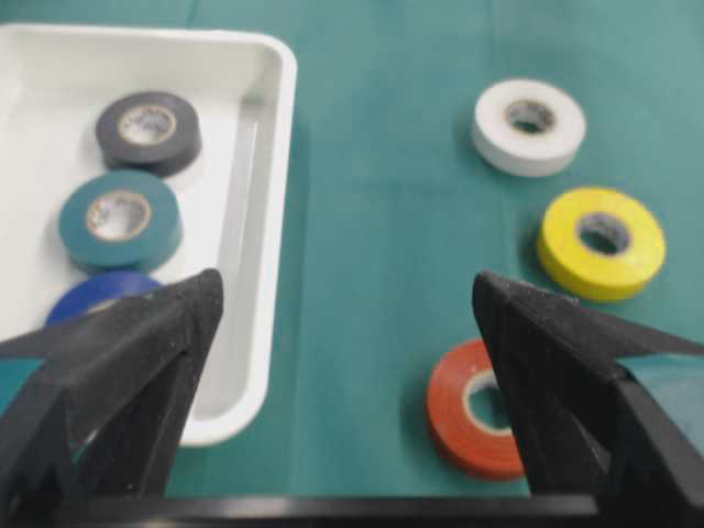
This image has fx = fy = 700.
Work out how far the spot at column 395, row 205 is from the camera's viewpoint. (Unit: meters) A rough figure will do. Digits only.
0.46
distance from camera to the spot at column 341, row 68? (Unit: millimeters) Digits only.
527
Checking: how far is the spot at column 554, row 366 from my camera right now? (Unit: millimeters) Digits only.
119
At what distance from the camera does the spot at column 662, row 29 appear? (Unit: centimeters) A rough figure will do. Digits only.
57
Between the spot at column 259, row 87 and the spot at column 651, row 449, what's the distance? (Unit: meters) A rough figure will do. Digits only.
0.44
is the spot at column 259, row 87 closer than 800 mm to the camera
Yes.
